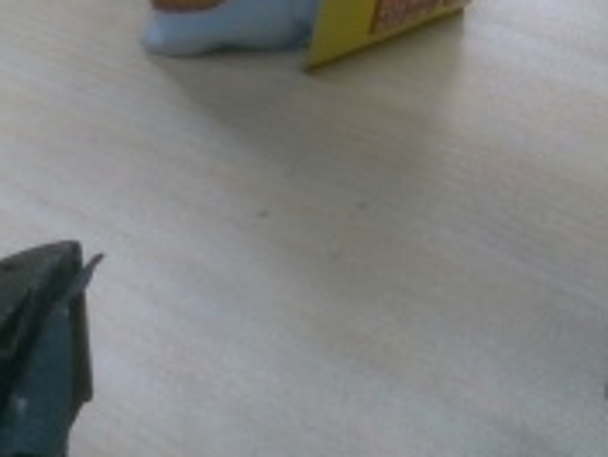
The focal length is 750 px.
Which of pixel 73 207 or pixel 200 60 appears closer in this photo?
pixel 73 207

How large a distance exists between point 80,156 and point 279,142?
0.138 ft

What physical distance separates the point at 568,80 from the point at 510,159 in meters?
0.026

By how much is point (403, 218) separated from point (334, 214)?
0.013 meters

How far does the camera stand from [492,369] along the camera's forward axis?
129 millimetres

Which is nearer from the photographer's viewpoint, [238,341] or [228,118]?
[238,341]

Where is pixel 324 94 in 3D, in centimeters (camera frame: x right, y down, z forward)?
(0.4, -2.9, 16.3)

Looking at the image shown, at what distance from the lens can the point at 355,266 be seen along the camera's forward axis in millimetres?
140

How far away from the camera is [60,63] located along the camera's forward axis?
170 millimetres

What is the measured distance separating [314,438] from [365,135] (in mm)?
64

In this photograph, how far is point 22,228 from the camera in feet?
0.481

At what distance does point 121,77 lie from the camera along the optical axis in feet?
0.548

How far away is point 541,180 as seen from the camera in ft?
0.493

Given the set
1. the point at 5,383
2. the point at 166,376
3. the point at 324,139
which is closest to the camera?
the point at 5,383

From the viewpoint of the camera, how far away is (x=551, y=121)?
6.22 inches

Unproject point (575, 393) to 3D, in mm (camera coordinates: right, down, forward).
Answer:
(46, 28, 127)

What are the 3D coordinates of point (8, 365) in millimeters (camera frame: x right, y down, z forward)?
(-29, 13, 71)

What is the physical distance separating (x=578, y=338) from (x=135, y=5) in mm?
125

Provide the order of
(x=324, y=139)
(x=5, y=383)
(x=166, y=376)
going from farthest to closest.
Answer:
(x=324, y=139) → (x=166, y=376) → (x=5, y=383)

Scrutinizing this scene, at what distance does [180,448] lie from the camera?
0.123 meters

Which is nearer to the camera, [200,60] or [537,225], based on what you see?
[537,225]

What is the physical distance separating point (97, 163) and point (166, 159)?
1.4 centimetres

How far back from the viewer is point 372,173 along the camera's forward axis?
15.1 cm
